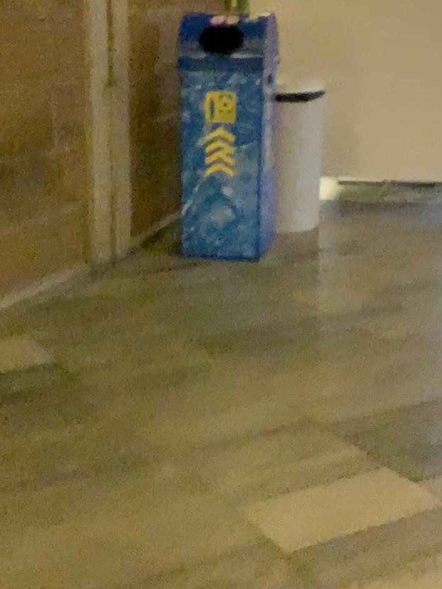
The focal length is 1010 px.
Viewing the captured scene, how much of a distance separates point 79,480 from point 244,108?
2272mm

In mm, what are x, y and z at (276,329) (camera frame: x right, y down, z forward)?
(195, 123, 3523)

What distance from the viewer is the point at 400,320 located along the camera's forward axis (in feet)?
11.9

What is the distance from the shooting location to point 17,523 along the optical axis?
2249mm

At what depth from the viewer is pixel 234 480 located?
8.08ft

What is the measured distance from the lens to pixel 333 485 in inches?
96.5

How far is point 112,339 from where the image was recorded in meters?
3.43

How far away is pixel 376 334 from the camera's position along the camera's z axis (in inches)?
137

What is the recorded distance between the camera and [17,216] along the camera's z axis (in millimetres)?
3710

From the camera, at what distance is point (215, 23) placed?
4.35 metres

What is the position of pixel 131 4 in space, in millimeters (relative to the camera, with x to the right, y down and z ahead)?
(-387, -1252, 4305)

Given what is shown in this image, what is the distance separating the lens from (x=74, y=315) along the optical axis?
367 centimetres

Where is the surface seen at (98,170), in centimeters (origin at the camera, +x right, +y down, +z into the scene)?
(-51, -52, 416)
